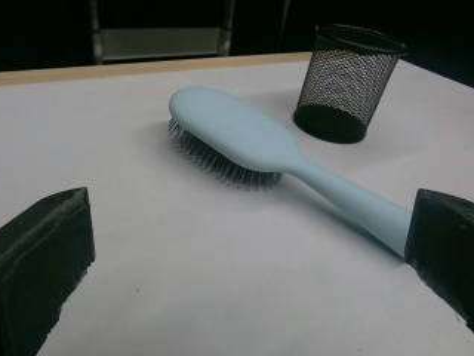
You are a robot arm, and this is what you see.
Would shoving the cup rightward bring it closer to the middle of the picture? no
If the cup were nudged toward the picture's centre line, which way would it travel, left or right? left
